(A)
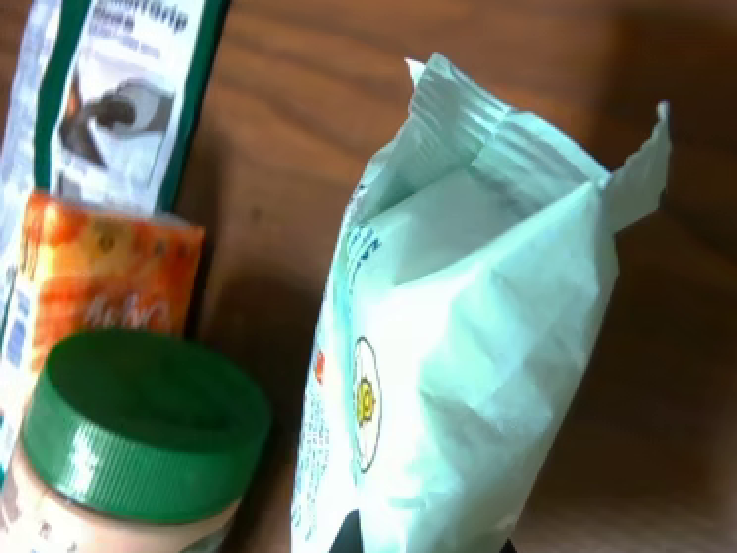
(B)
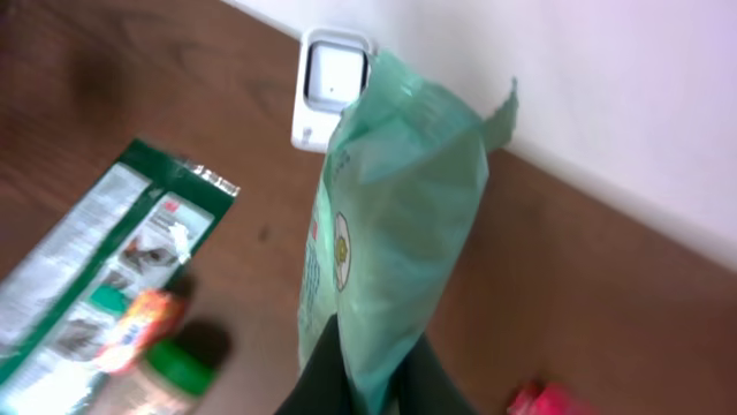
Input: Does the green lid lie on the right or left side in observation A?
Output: left
